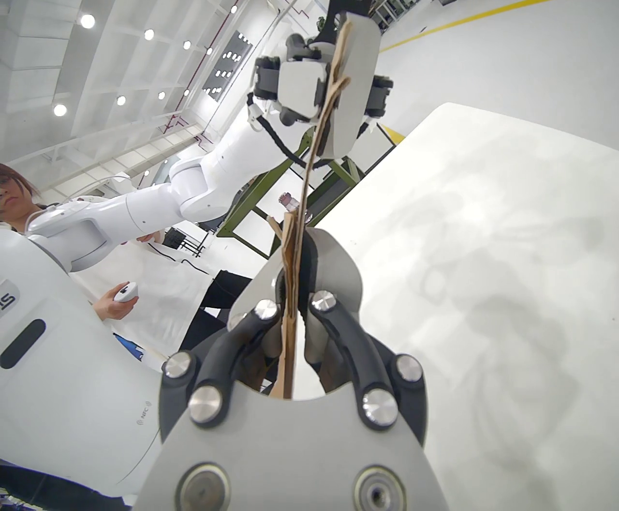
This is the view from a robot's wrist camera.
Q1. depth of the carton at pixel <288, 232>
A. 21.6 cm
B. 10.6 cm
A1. B

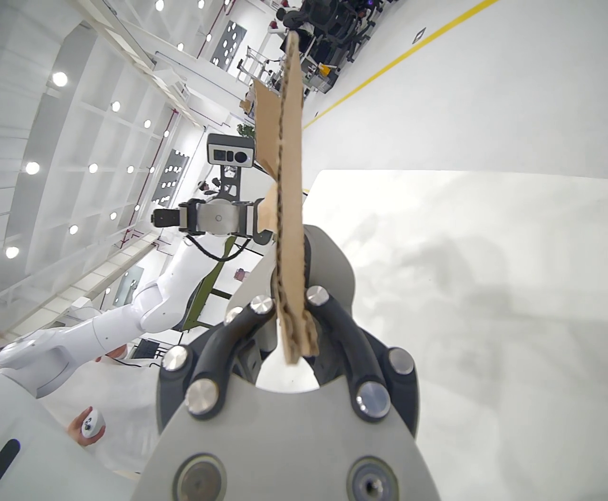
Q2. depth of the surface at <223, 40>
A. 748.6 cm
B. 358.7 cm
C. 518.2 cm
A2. C

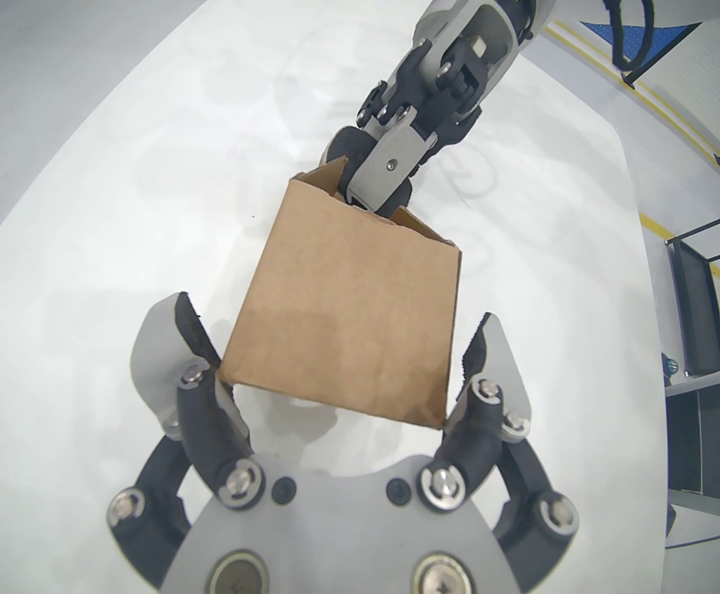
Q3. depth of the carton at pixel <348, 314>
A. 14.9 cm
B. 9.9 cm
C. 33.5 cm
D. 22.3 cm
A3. B

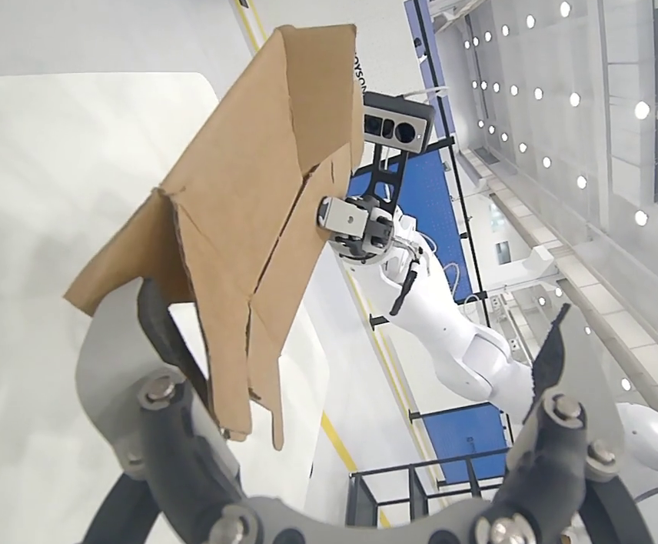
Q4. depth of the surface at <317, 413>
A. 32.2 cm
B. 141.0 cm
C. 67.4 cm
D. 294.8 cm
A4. C

